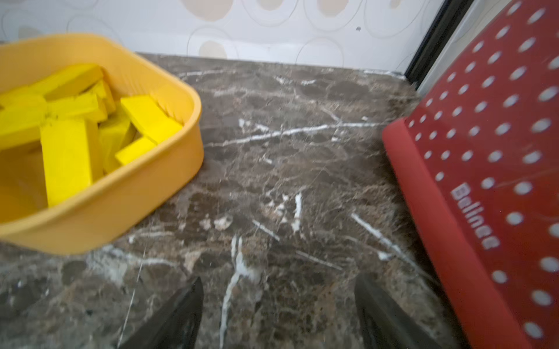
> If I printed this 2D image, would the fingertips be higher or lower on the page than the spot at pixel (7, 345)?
higher
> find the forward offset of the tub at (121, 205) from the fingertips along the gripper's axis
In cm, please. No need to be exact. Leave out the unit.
5
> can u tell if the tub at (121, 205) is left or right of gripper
left
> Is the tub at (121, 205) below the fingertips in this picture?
no
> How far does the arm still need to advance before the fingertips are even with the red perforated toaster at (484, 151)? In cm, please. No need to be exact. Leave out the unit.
7
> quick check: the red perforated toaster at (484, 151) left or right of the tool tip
right
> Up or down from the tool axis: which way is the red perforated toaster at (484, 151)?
up
